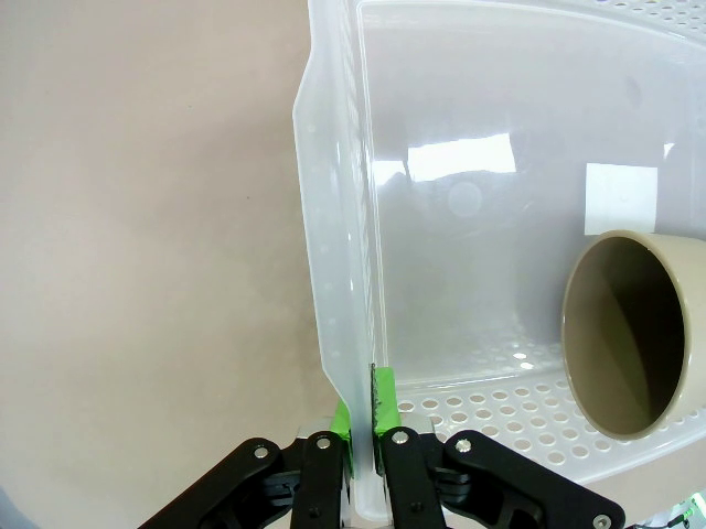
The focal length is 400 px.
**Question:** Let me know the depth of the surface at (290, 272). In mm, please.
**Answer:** 186 mm

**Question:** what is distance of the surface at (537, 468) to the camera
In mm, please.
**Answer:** 82 mm

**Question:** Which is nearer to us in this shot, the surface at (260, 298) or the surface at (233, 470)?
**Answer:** The surface at (233, 470)

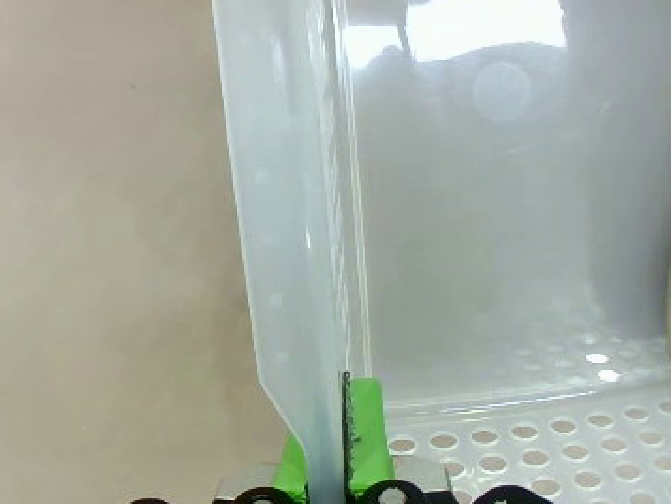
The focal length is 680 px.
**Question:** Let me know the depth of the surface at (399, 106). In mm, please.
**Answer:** 174 mm

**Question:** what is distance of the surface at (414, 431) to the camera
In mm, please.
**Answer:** 193 mm

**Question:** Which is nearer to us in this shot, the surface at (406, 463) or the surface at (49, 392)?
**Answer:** The surface at (406, 463)

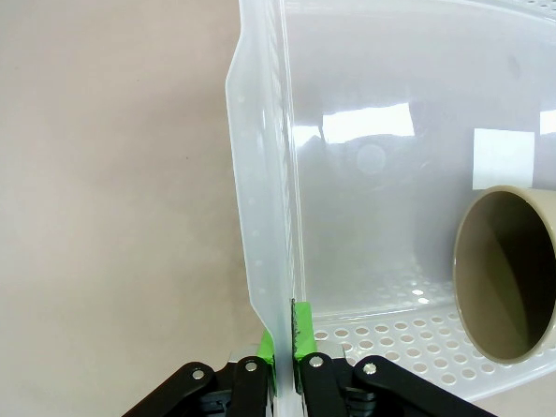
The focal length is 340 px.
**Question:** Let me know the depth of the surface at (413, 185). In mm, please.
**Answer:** 178 mm

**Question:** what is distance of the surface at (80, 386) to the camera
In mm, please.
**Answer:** 230 mm

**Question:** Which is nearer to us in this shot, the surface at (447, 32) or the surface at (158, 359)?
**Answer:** The surface at (447, 32)

